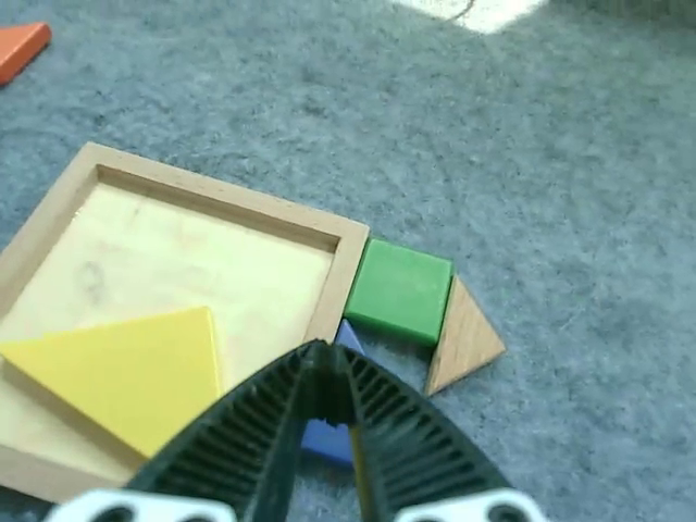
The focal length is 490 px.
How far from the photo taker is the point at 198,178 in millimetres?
200

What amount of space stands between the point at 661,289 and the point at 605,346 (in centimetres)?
4.1

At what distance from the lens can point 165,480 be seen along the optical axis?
79mm

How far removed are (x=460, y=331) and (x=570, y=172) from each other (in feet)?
0.353

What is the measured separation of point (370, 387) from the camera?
0.105 metres

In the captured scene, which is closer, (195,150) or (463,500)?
(463,500)

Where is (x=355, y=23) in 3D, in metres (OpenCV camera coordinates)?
(-0.004, -0.130, 0.269)

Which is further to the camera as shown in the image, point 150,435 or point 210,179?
point 210,179

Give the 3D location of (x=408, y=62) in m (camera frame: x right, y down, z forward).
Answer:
(0.025, -0.105, 0.258)

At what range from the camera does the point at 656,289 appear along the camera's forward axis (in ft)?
0.681

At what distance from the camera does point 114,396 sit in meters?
0.156

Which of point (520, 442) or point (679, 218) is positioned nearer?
point (520, 442)

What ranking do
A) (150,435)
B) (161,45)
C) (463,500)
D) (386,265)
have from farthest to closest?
(161,45)
(386,265)
(150,435)
(463,500)

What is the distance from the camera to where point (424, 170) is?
0.738 ft

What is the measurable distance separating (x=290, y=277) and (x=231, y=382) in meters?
0.045

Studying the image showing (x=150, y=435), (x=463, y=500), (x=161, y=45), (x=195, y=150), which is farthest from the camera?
(x=161, y=45)

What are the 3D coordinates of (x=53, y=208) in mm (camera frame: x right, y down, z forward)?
(-118, -20, 189)

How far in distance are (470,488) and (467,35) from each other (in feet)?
0.845

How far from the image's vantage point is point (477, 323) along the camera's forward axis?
7.14 inches

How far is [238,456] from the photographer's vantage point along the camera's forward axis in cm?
8.6

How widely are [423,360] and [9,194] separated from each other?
0.577 feet

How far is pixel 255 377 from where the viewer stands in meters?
0.107

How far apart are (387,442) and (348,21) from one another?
24.3cm
